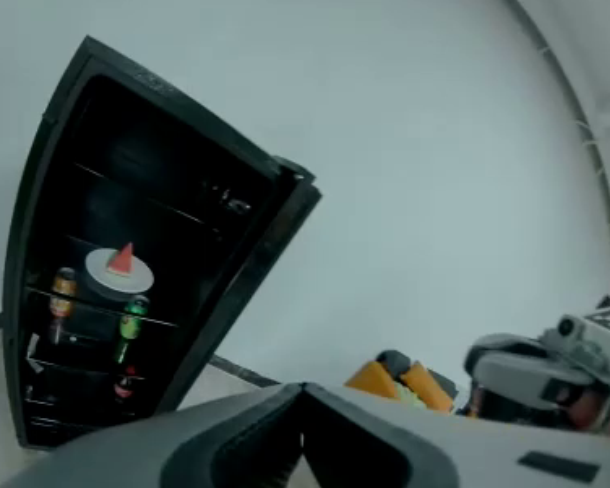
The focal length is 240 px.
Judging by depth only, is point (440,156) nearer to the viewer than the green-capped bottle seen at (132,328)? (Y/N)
N
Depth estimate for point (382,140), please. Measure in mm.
1006 mm
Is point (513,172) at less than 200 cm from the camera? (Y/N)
Y
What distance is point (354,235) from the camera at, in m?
1.115 m
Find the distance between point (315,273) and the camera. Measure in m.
1.149 m
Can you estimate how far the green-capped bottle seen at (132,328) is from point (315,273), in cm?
79.1 cm
